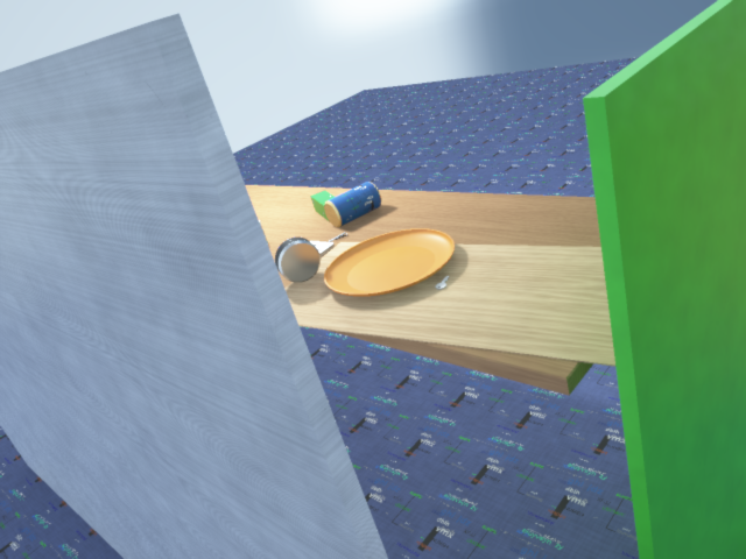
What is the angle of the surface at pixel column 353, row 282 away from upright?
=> 88°
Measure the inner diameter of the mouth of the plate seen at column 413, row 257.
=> 243 mm
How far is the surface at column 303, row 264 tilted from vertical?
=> 0°
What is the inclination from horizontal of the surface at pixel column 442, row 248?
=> 19°
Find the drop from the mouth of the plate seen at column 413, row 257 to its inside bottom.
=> 18 mm
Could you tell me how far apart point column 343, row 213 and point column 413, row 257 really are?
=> 289 mm
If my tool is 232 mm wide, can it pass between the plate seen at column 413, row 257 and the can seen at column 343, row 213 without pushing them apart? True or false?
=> false
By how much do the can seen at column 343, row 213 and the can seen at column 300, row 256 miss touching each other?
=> 186 mm
